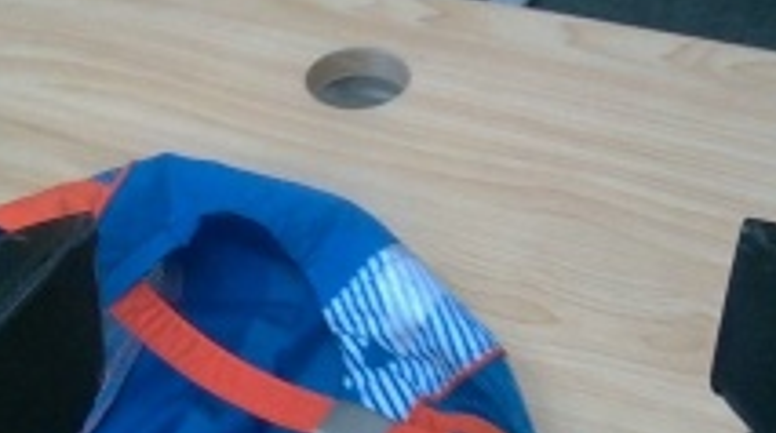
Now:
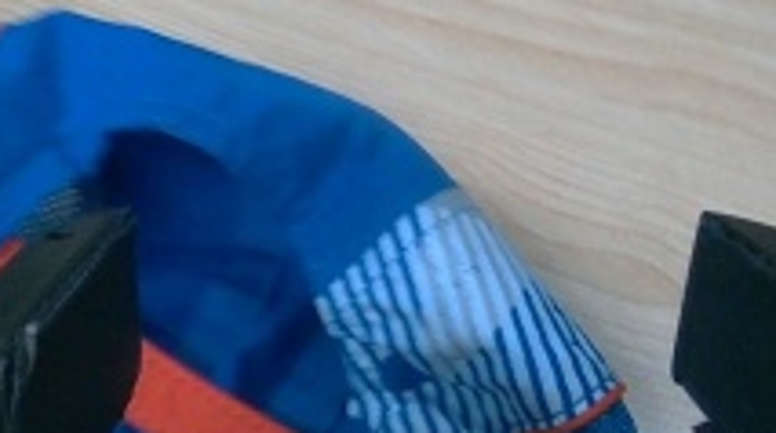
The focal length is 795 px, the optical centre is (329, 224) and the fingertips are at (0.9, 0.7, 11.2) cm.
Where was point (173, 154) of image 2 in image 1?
[234, 234]
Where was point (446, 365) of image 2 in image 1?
[400, 342]
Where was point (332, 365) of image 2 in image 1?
[334, 357]
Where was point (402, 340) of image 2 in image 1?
[375, 329]
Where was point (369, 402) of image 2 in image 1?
[357, 376]
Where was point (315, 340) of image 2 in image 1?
[323, 344]
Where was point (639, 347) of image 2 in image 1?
[526, 348]
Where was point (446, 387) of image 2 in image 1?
[401, 360]
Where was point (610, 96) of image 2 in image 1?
[505, 205]
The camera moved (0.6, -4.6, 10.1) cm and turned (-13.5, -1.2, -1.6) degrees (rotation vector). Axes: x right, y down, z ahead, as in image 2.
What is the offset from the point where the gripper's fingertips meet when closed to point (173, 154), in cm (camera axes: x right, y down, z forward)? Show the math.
In image 1: (234, 234)
Lens distortion: small
With the camera's turn undone = (234, 234) rotated by (13.5, 1.2, 1.6) degrees = (251, 41)
Shift in y = 41 - 154 = -113 px
Pixels from centre = 41 - 224 = -183 px
Depth = (focal length · move down - pixels from centre · move ahead) / shift = (795 · (-4.6) - (-183) · 10.1) / (-113) = (-3657 - (-1848.3)) / (-113) = -1808.7 / (-113) = 16.0 cm
Right of the camera = (x - centre x) · depth / focal length = (173 - 329) · 16.0 / 795 = -3.1 cm
Down from the camera = (y - centre y) · depth / focal length = (154 - 224) · 16.0 / 795 = -1.4 cm
Offset = (right, down, depth) - fingertips = (-3.1, -1.4, 16.0) - (0.9, 0.7, 11.2) = (-4.0, -2.1, 4.8) cm
Between the fingers? no
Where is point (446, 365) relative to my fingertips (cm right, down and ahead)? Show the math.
In image 1: (400, 342)
Lens distortion: small
With the camera's turn undone = (400, 342) rotated by (13.5, 1.2, 1.6) degrees = (416, 156)
Shift in y = 156 - 365 = -209 px
Pixels from centre = 156 - 224 = -68 px
Depth = (focal length · move down - pixels from centre · move ahead) / shift = (795 · (-4.6) - (-68) · 10.1) / (-209) = (-3657 - (-686.8)) / (-209) = -2970.2 / (-209) = 14.2 cm
Right of the camera = (x - centre x) · depth / focal length = (446 - 329) · 14.2 / 795 = 2.1 cm
Down from the camera = (y - centre y) · depth / focal length = (365 - 224) · 14.2 / 795 = 2.5 cm
Offset = (right, down, depth) - fingertips = (2.1, 2.5, 14.2) - (0.9, 0.7, 11.2) = (1.2, 1.8, 3.0) cm
Between the fingers? no
